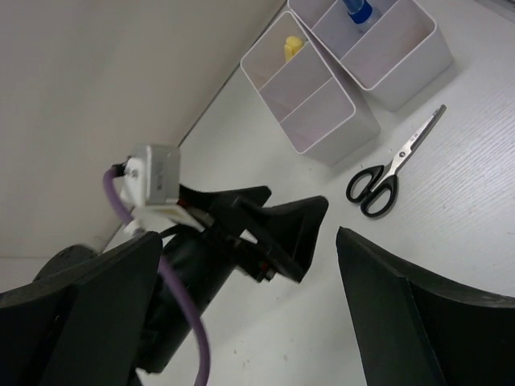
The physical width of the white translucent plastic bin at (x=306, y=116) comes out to 10.3 cm.
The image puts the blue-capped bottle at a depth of 35.0 cm.
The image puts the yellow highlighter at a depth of 39.1 cm.
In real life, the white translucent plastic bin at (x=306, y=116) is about 19.5 cm long.
